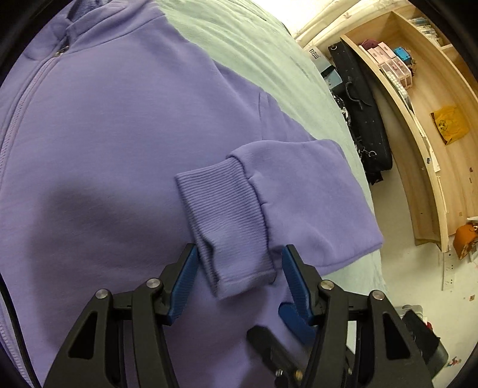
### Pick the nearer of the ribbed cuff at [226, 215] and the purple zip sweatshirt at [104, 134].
purple zip sweatshirt

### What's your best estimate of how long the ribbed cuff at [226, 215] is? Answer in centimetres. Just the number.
9.0

